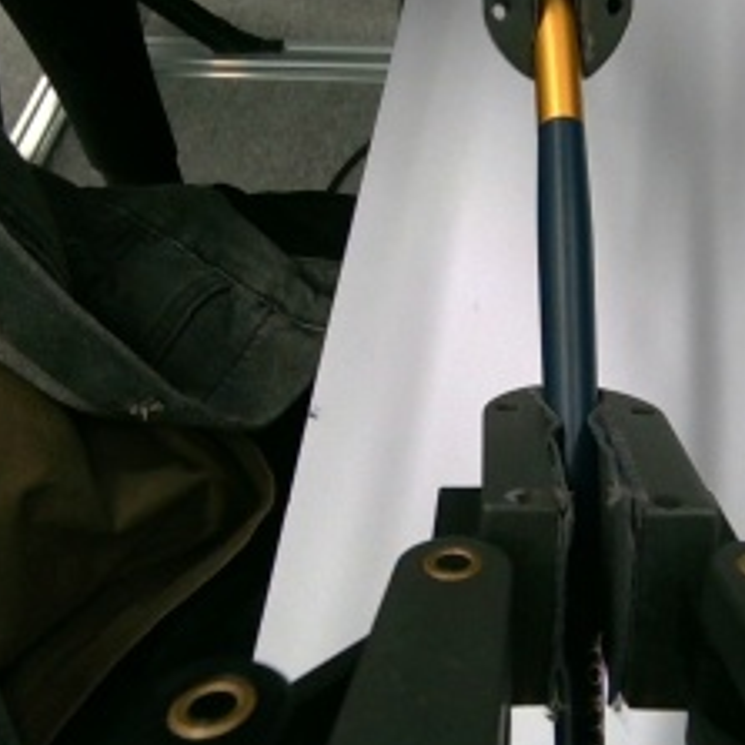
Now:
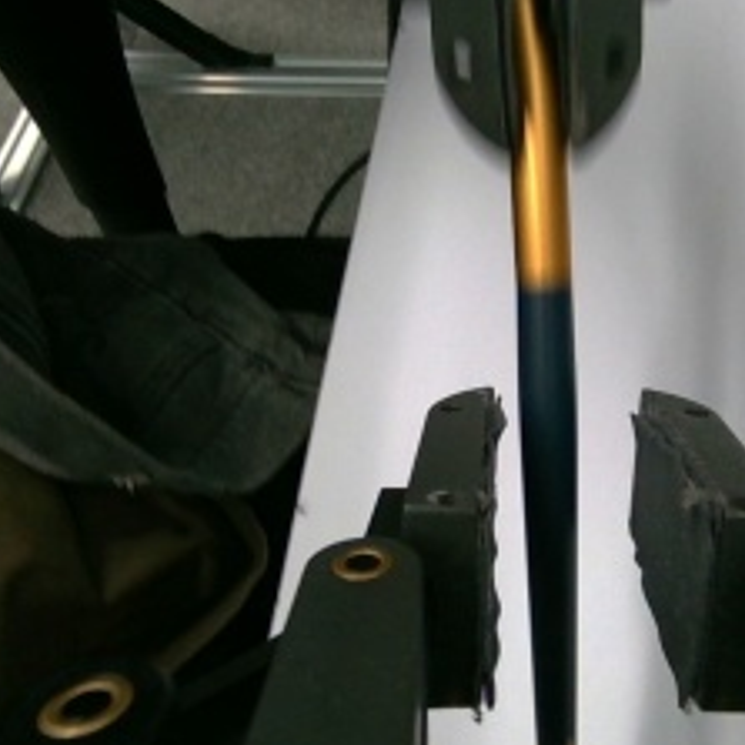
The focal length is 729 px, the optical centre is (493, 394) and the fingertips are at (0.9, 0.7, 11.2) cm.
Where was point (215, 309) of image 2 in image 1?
[226, 252]
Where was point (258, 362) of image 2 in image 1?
[269, 304]
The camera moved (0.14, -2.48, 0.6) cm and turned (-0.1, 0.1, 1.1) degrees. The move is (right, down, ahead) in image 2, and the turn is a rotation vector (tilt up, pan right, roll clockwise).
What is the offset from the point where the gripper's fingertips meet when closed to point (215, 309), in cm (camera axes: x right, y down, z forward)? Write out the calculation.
Same point in image 1: (226, 252)
Lens distortion: small
Without the rotation = (226, 252) rotated by (0.1, -0.1, -1.1) degrees = (222, 256)
Disparity in y = 256 - 309 = -53 px
Pixels from centre = 256 - 394 = -138 px
Depth = (focal length × move down - pixels from centre × move ahead) / disparity = (729 × (-2.48) - (-138) × 0.6) / (-53) = (-1807.92 - (-82.8)) / (-53) = -1725.12 / (-53) = 32.5 cm
Right of the camera = (x - centre x) × depth / focal length = (215 - 493) × 32.5 / 729 = -12.4 cm
Down from the camera = (y - centre y) × depth / focal length = (309 - 394) × 32.5 / 729 = -3.8 cm
From the fingertips = (right, down, depth) - fingertips = (-12.4, -3.8, 32.5) - (0.9, 0.7, 11.2) = (-13.3, -4.5, 21.3) cm
Would the fingertips close on that exact spot? no
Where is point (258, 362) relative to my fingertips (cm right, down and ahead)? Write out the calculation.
Same point in image 1: (269, 304)
Lens distortion: small
Without the rotation = (269, 304) rotated by (0.1, -0.1, -1.1) degrees = (266, 307)
Disparity in y = 307 - 362 = -55 px
Pixels from centre = 307 - 394 = -87 px
Depth = (focal length × move down - pixels from centre × move ahead) / disparity = (729 × (-2.48) - (-87) × 0.6) / (-55) = (-1807.92 - (-52.2)) / (-55) = -1755.72 / (-55) = 31.9 cm
Right of the camera = (x - centre x) × depth / focal length = (258 - 493) × 31.9 / 729 = -10.3 cm
Down from the camera = (y - centre y) × depth / focal length = (362 - 394) × 31.9 / 729 = -1.4 cm
From the fingertips = (right, down, depth) - fingertips = (-10.3, -1.4, 31.9) - (0.9, 0.7, 11.2) = (-11.2, -2.1, 20.7) cm
Would the fingertips close on that exact spot? no
